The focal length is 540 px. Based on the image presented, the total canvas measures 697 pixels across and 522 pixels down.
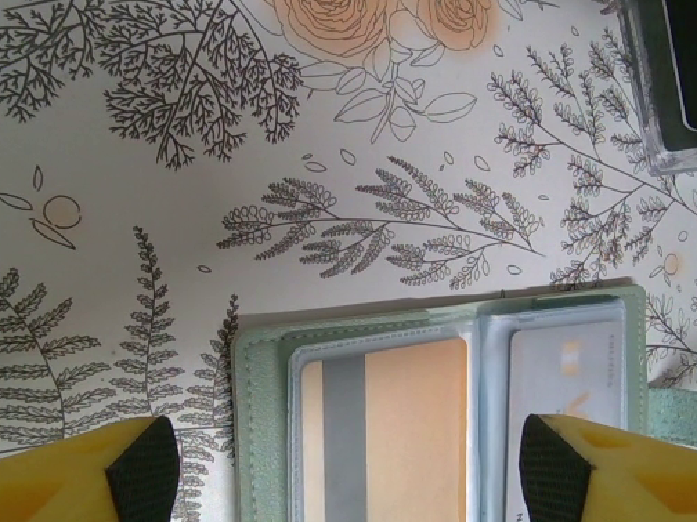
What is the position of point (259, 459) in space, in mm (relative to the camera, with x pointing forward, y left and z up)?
(136, 22, -50)

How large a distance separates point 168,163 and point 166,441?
65mm

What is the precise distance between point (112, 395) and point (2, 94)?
0.227 feet

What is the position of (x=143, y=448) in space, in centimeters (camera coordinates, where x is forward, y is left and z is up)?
(8.0, 3.1, -2.8)

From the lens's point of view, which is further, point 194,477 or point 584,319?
point 584,319

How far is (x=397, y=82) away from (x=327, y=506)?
118 mm

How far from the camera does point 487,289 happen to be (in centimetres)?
17.4

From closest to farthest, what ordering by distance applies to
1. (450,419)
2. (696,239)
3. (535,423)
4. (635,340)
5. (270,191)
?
1. (535,423)
2. (270,191)
3. (450,419)
4. (635,340)
5. (696,239)

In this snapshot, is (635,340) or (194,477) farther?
(635,340)

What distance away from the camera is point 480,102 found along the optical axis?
16.8 cm

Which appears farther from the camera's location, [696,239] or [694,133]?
[696,239]

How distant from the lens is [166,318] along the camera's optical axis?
12.7cm

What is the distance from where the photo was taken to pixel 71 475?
69 mm

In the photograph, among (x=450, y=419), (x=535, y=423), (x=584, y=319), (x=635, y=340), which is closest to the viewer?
(x=535, y=423)

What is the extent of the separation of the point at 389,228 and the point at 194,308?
0.059m

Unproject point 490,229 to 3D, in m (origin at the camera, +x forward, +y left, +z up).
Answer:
(0.173, -0.045, 0.010)

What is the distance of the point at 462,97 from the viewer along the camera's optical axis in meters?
0.165

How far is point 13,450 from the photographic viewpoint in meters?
0.113

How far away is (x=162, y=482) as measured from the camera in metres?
0.088

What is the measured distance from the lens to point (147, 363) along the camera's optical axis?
0.126 metres

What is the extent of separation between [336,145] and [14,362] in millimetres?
92

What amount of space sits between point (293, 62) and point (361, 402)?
0.299ft

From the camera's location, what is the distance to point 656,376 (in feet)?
0.720
